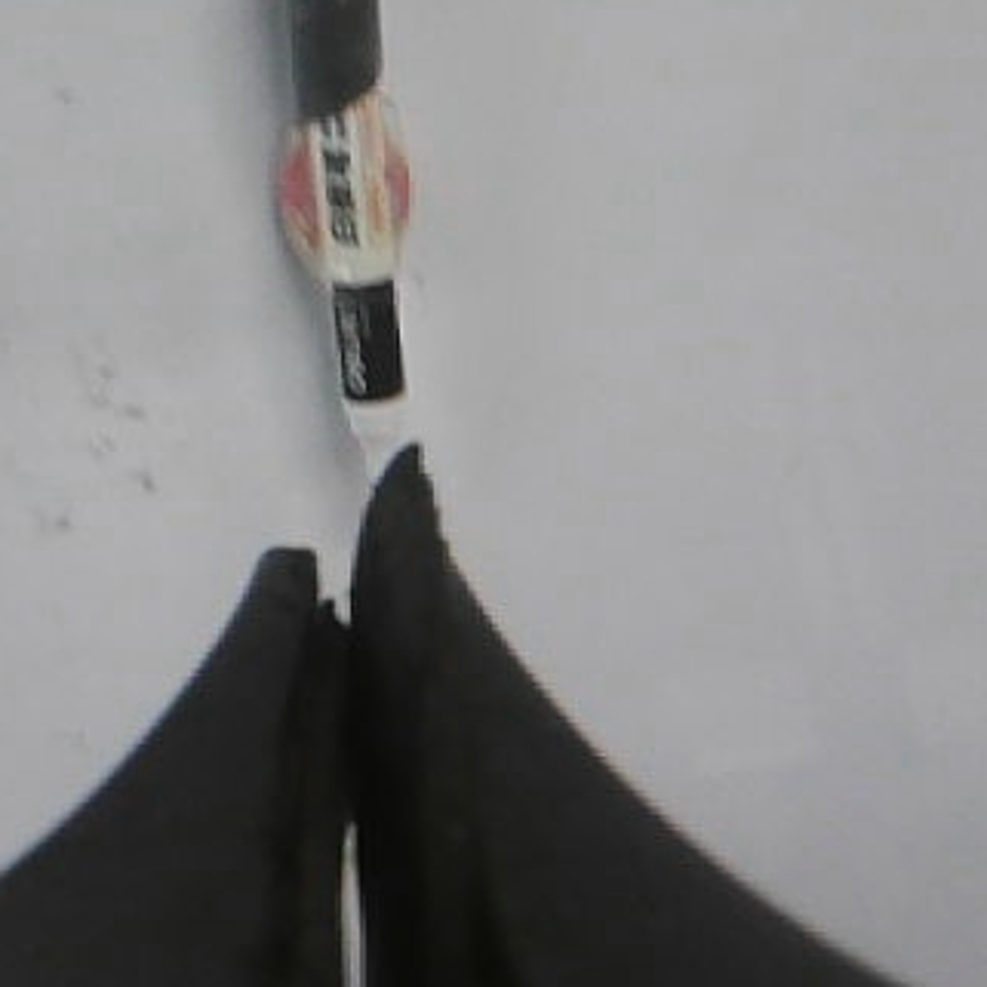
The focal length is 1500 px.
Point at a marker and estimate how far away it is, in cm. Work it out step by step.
Pixel: (342, 170)
Edges: (280, 178), (406, 175)
Span in pixels = √((406 − 280)² + (178 − 175)²) = 126 px
Actual span ≈ 2.8 cm
Distance from the camera = focal length × actual span / span in pixels = 1500 × 2.8 / 126 = 33.3 cm
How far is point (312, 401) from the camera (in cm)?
36.0
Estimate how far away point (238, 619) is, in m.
0.11
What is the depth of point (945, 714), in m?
0.40
